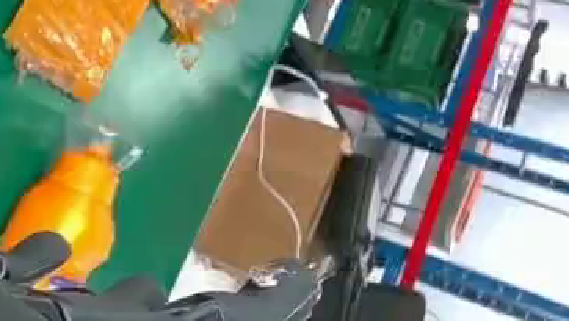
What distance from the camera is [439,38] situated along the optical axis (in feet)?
9.266

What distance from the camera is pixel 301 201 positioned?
84.0 centimetres

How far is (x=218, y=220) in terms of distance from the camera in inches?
33.23

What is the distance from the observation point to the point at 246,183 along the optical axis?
0.854 m

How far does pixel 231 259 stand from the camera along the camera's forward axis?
83.0 cm

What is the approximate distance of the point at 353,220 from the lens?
0.859 m

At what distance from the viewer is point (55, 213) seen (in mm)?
458

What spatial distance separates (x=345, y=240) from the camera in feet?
2.815

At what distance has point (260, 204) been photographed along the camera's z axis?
2.766 feet
